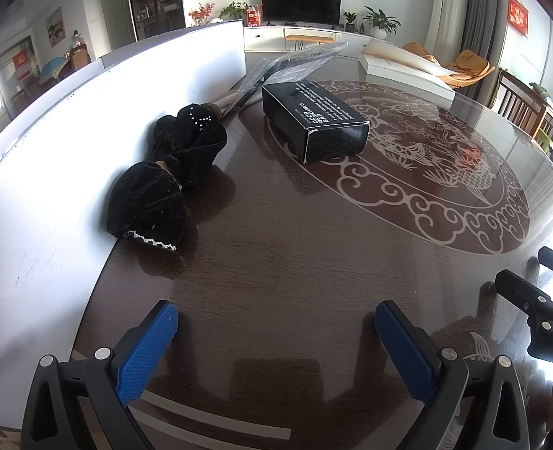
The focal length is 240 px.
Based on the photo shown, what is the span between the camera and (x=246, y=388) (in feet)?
0.300

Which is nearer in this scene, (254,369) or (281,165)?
(254,369)

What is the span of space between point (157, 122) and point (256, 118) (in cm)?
11.4

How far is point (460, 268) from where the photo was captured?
0.127 meters

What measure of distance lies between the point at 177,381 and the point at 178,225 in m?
0.089

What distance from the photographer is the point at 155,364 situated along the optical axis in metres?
0.078

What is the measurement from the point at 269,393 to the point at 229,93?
31.9 cm

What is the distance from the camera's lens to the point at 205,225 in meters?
0.149

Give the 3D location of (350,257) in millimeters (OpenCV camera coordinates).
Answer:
(44, 19, 135)

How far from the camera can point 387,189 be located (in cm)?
17.0

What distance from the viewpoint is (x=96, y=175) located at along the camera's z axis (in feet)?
0.365

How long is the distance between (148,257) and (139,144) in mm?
85

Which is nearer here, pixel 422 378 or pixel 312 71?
pixel 422 378

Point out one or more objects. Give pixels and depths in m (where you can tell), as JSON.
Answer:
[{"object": "clear plastic package", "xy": [291, 66]}, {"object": "black velvet bow", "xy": [167, 177], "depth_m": 0.132}, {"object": "dark round table", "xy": [280, 277], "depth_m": 0.128}, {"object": "long white board", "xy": [70, 143]}]

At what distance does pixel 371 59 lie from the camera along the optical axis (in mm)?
386

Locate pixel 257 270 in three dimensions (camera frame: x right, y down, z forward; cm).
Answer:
(-1.0, 2.5, 13.0)

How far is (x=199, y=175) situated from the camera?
0.498ft
